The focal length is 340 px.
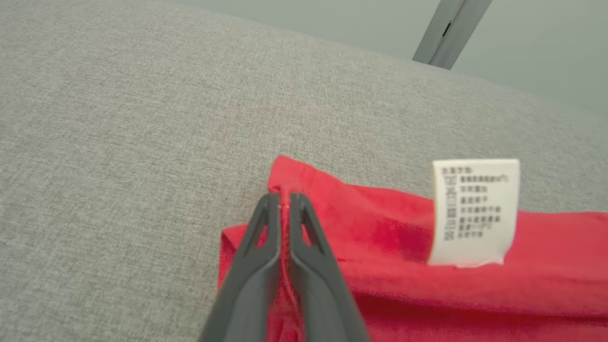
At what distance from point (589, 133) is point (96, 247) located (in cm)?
36.6

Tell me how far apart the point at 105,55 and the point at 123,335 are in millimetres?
186

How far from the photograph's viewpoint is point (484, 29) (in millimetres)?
584

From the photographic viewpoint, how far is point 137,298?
0.114 meters

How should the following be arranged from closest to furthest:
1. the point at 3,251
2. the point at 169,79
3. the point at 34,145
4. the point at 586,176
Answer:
the point at 3,251 < the point at 34,145 < the point at 169,79 < the point at 586,176

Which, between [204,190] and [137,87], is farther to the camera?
[137,87]

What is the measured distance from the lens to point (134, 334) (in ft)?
0.348

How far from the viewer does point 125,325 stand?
0.352 ft

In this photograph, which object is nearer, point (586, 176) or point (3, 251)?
point (3, 251)

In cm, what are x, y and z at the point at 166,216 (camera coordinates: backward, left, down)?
(-13.9, 5.9, 1.9)

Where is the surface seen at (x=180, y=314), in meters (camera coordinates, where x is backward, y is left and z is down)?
(-0.114, 0.044, 0.051)

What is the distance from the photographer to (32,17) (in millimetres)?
238

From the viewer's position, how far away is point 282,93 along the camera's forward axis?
0.224 meters

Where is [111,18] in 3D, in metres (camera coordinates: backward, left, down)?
(-0.258, 0.153, -0.123)

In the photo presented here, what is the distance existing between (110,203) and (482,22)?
63.2cm

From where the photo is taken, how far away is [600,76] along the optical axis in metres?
0.621

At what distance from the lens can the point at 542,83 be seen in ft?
2.091

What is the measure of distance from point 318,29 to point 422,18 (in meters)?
0.171

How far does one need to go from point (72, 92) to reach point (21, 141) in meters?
0.044

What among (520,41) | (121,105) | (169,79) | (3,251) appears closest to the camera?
(3,251)

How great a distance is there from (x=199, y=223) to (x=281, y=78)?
0.135 m

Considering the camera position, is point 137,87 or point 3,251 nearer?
point 3,251

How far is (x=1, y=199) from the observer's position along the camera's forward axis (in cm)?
12.6
